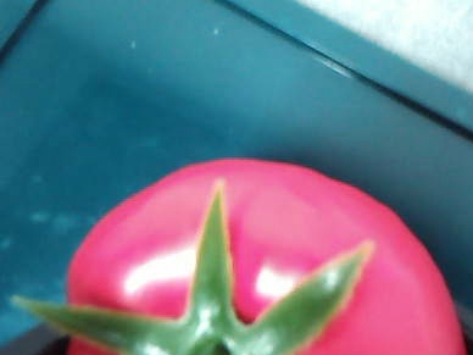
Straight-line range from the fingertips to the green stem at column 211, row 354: 4.7 cm.
